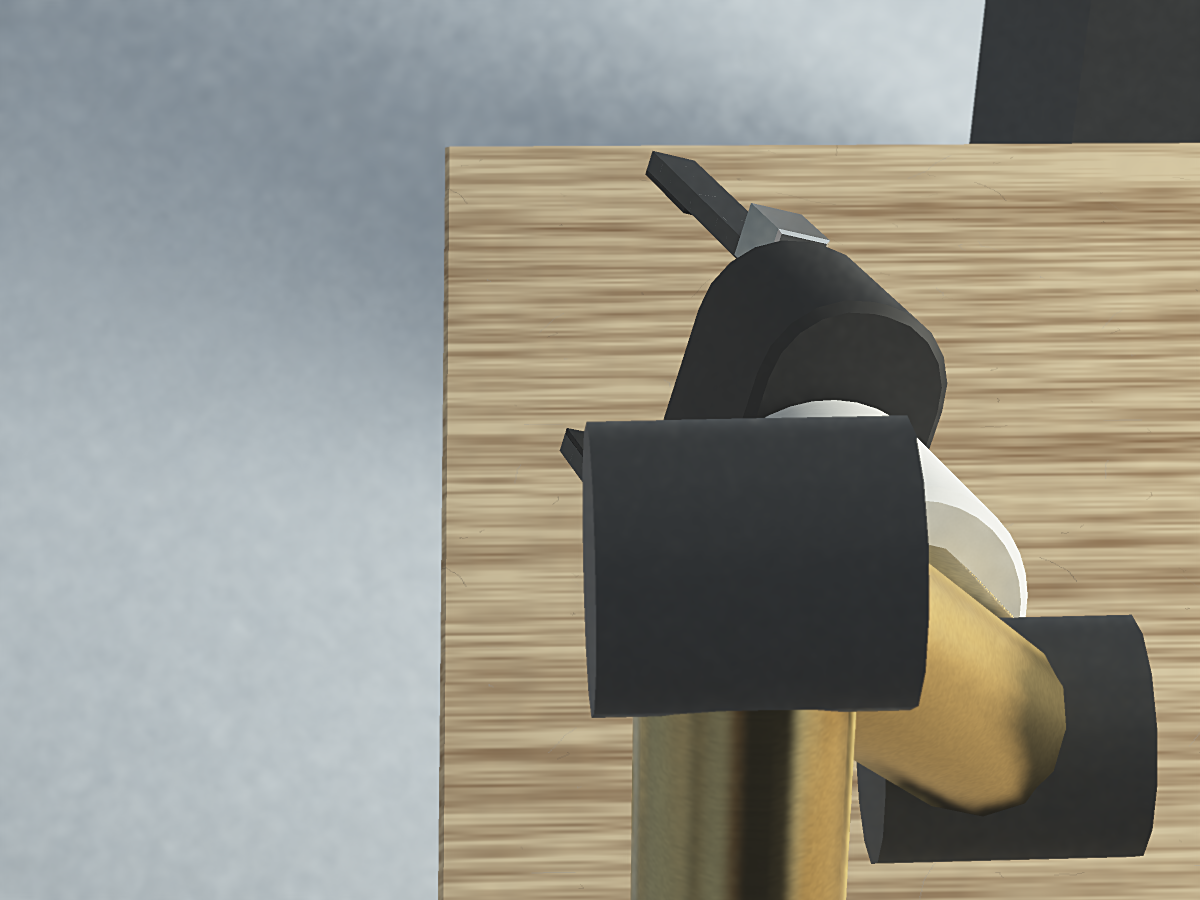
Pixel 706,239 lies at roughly 1461 millimetres from the camera.
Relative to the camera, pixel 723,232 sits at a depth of 1009 millimetres.
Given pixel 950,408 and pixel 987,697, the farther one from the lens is pixel 950,408.
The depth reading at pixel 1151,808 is 781 millimetres.
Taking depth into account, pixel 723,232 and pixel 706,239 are 454 millimetres apart.
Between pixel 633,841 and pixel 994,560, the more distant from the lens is pixel 994,560.
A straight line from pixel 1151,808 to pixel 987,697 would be 74 millimetres long.
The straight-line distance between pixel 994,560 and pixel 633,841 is 204 millimetres.
